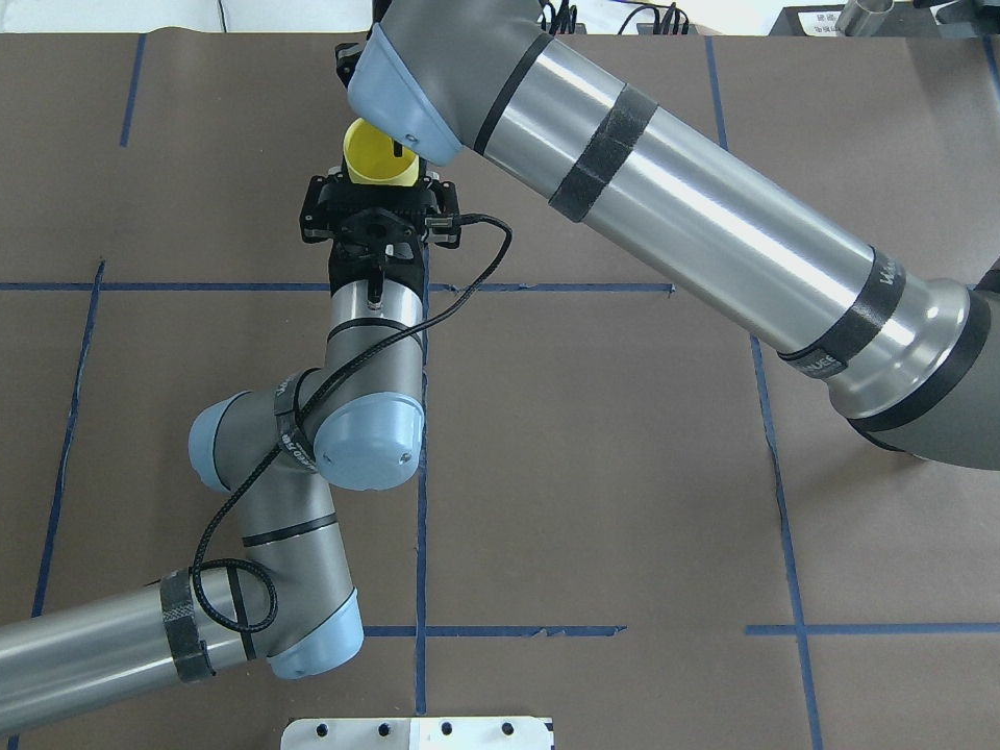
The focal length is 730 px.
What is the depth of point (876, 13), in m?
1.070
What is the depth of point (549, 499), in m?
0.809
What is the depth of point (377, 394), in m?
0.509
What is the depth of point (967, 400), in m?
0.380
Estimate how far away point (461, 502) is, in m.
0.803
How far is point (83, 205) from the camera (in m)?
0.933
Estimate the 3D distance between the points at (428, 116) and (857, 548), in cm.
68.8
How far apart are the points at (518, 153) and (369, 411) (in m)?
0.200
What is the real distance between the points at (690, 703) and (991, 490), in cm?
42.6
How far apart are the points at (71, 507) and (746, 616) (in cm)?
73.3
